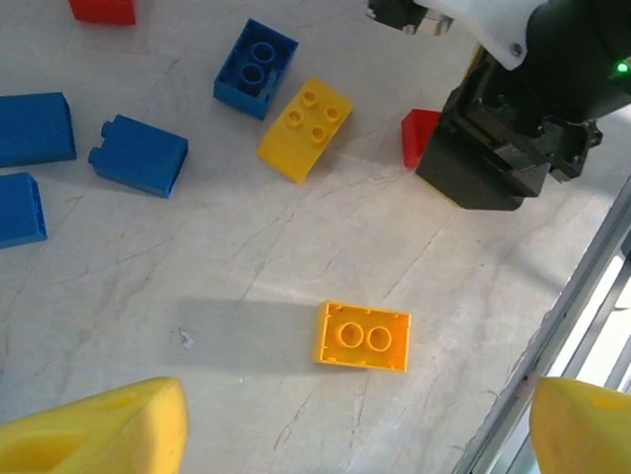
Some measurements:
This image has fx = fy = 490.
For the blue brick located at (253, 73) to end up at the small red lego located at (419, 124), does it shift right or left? Right.
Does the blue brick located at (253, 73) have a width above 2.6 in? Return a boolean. False
